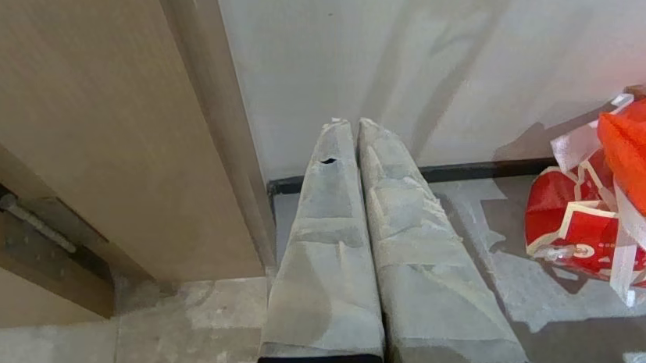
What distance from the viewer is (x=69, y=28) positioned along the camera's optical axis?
30.0cm

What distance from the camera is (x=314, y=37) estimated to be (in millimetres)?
565

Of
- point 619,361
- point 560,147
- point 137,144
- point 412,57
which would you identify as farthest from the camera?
point 619,361

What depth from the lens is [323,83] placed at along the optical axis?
0.647 metres

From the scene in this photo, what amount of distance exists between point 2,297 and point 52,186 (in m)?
0.239

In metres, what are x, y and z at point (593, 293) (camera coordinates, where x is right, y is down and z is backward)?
(0.440, 0.183, -0.841)

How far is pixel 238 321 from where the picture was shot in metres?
0.818

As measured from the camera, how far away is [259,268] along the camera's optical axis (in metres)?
0.805

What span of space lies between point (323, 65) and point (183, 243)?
29.3 centimetres

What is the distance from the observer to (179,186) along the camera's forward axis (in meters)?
0.507

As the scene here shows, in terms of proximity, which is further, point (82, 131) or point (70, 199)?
point (70, 199)

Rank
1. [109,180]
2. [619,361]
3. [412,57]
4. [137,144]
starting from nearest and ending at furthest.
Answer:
1. [137,144]
2. [109,180]
3. [412,57]
4. [619,361]

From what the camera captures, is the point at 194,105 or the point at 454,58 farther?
the point at 454,58

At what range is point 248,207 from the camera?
0.600 m

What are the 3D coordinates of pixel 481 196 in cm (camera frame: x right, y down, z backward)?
(28.2, 2.6, -91.4)

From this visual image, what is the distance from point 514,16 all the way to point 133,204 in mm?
465

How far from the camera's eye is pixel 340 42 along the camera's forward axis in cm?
57.7

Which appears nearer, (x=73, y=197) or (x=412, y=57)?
(x=73, y=197)

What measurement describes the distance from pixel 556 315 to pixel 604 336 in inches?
2.96

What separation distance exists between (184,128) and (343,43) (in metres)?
0.246

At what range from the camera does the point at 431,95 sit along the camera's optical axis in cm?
69.4

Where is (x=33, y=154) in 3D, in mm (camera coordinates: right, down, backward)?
(-251, -23, -431)

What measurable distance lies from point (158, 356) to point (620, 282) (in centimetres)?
68.1
